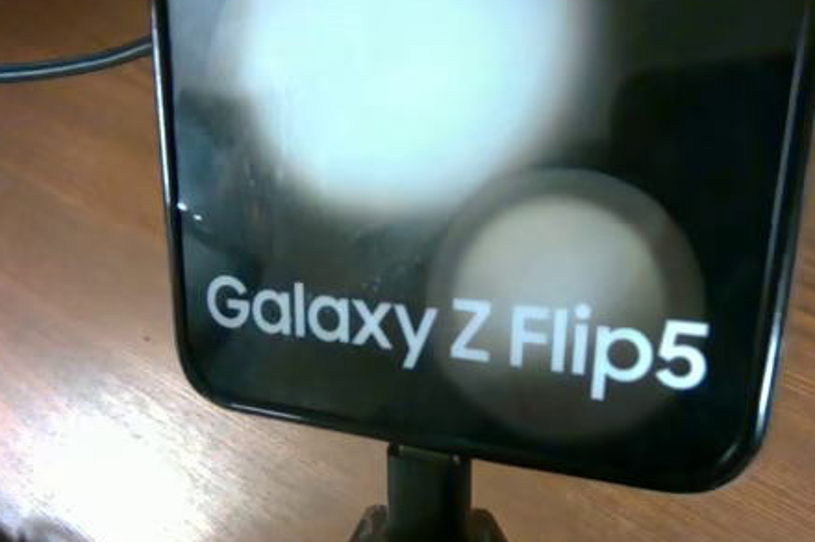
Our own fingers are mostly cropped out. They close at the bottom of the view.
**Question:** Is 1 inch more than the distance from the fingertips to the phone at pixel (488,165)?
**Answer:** No.

